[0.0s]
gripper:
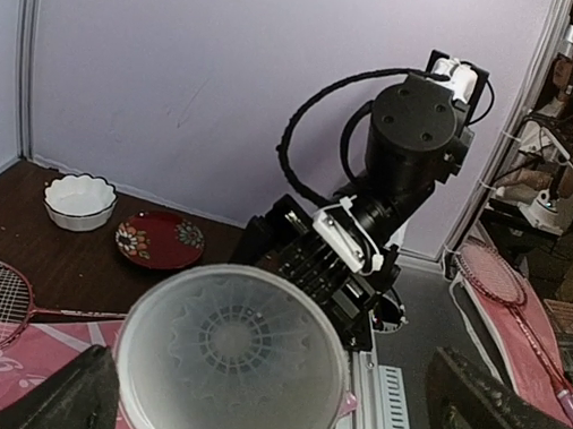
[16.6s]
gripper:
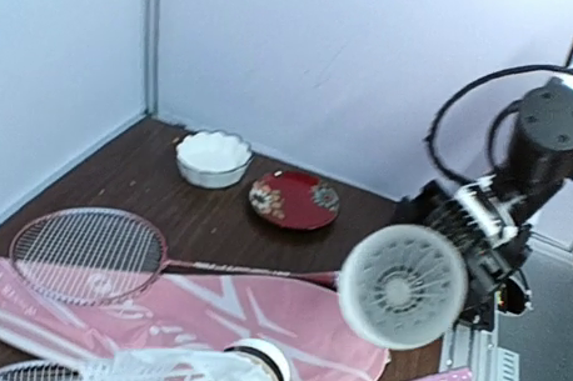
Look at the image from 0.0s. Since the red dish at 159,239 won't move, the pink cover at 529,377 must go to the left in the image to meet it.
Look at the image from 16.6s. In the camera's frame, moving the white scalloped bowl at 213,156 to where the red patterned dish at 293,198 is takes 149 mm to the right, 79 mm down and 45 mm back.
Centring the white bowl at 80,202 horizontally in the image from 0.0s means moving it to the right.
